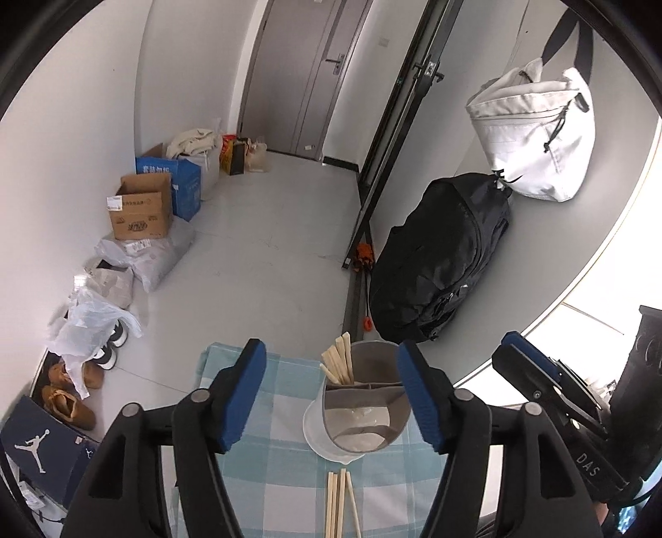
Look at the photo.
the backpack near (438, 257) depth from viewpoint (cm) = 46.8
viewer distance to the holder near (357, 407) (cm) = 29.4
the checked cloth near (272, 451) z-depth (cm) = 29.6
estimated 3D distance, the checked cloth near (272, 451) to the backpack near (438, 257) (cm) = 44.4
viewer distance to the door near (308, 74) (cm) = 164.9
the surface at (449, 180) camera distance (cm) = 47.5
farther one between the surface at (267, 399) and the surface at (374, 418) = surface at (267, 399)
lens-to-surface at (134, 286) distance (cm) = 82.4
